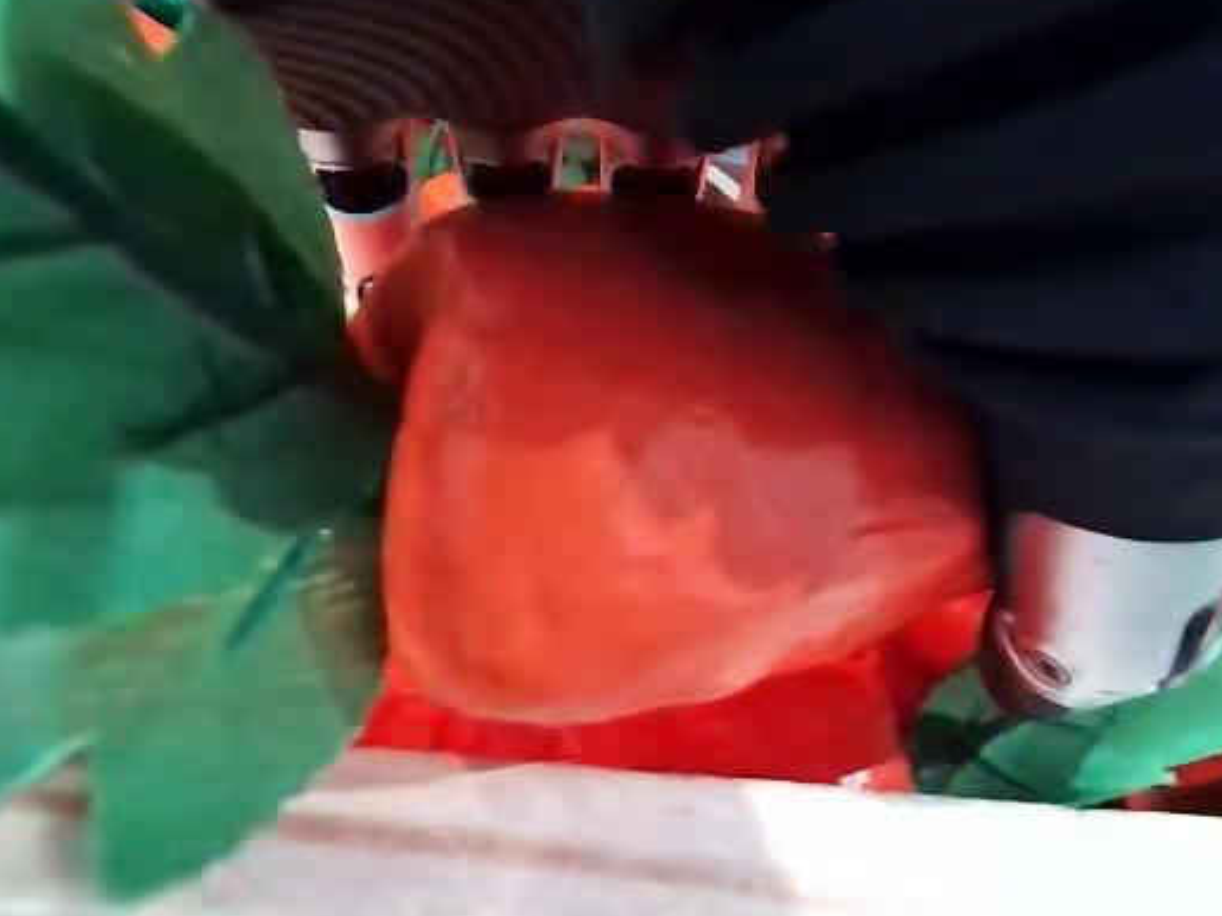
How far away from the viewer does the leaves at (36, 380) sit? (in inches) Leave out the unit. 1.9
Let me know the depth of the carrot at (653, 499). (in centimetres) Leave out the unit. 7.6
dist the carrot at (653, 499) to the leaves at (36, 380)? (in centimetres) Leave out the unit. 5.2
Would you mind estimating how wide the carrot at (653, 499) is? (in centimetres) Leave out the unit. 6.1
